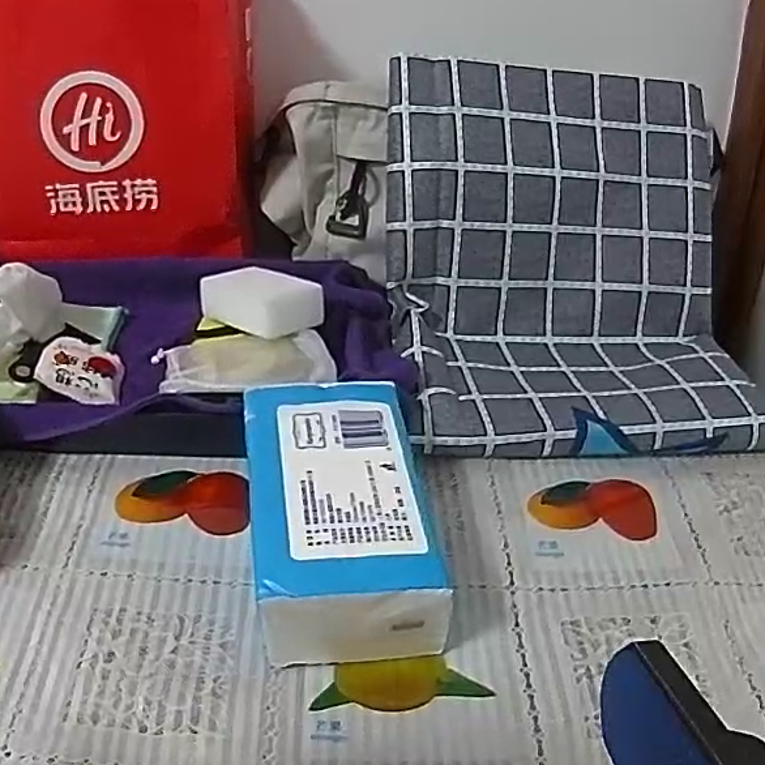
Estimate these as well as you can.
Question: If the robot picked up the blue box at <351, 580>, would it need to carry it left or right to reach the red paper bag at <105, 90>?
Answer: left

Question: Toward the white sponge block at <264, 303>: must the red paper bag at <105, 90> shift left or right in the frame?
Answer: right

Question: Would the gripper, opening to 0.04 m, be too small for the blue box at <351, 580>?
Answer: yes

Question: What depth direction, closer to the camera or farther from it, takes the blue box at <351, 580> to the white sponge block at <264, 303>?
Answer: farther

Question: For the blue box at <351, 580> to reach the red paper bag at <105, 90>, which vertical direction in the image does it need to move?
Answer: up

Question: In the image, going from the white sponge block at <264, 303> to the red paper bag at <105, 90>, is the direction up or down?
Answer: up

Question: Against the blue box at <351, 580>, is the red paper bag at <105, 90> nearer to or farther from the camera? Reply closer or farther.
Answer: farther

